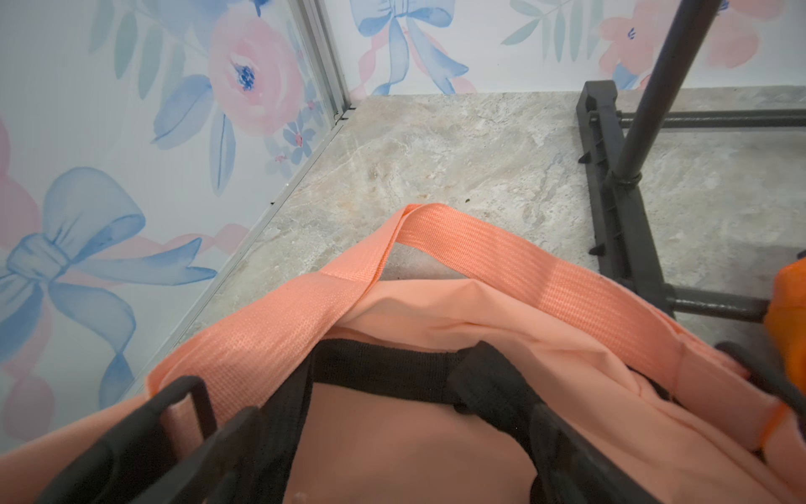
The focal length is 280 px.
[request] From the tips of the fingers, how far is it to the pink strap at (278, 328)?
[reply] 7.1cm.
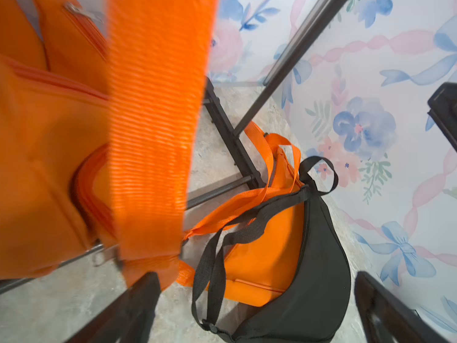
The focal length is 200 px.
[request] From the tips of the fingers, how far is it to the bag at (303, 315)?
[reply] 30.3cm.
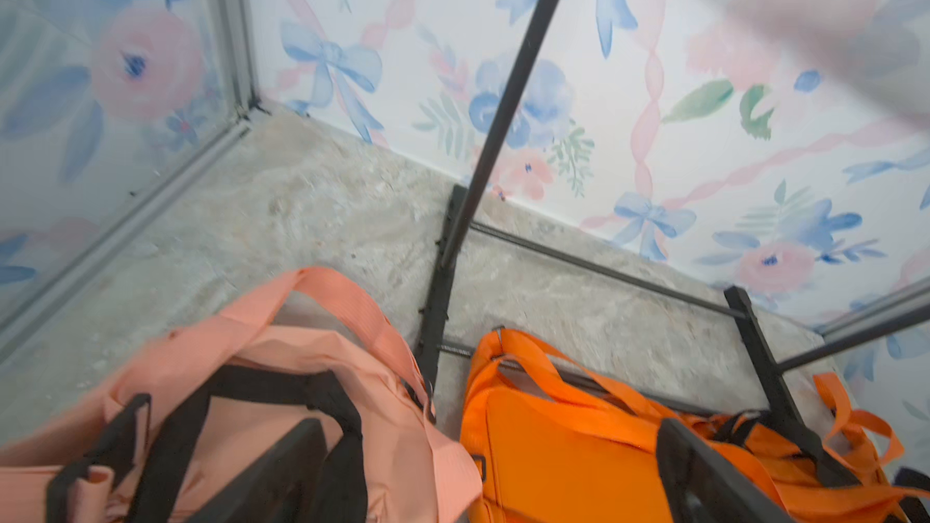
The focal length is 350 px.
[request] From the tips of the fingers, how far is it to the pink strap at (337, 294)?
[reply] 32.2cm.
